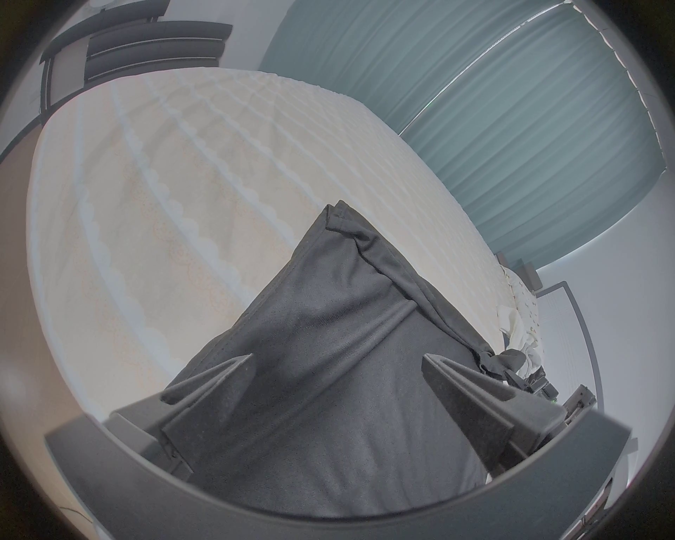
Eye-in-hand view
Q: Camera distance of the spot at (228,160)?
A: 183 millimeters from the camera.
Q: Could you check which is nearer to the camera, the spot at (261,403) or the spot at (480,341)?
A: The closer one is the spot at (261,403).
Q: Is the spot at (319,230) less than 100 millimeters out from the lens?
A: no
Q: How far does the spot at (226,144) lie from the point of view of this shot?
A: Approximately 191 millimeters.
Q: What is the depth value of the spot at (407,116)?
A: 1056 millimeters.
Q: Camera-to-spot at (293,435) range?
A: 103 millimeters from the camera.
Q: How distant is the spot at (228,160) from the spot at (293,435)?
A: Roughly 288 millimeters in a straight line.
